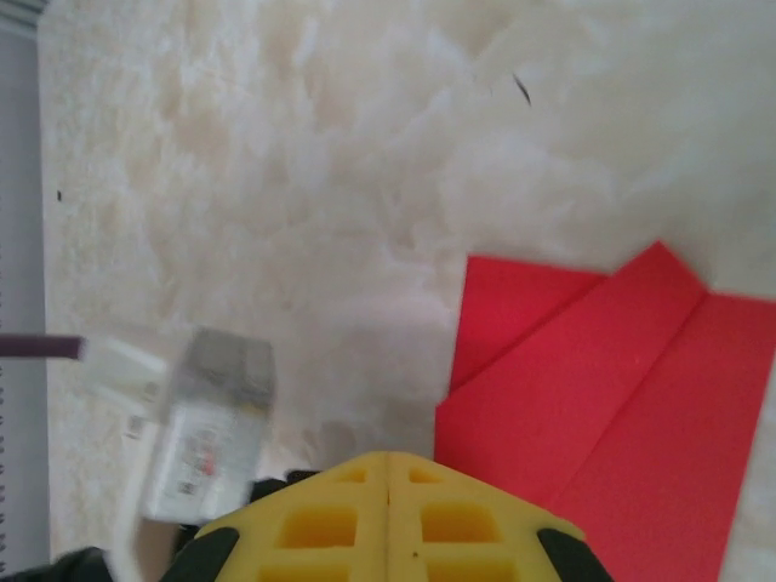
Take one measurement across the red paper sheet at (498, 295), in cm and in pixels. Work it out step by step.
Physical size ≈ 3.6 cm
Endpoints: (470, 257), (528, 335)
Size in pixels = √((528 - 470)² + (335 - 257)²) = 97 px
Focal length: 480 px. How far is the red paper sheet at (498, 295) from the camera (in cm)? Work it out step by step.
Depth = focal length · physical size / size in pixels = 480 · 3.6 / 97 = 17.8 cm
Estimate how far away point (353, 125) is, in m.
0.22
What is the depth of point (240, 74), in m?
0.28
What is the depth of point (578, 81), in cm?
15.4
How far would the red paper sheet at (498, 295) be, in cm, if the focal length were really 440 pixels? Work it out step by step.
Depth = focal length · physical size / size in pixels = 440 · 3.6 / 97 = 16.3 cm
